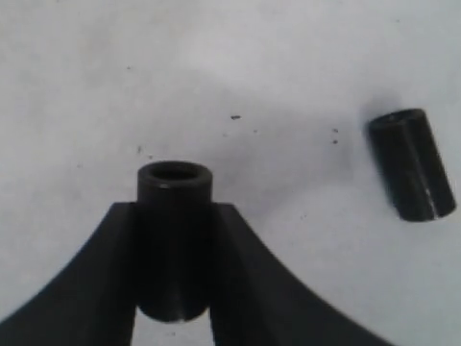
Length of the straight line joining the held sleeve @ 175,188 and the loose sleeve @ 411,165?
Approximately 10.4 centimeters

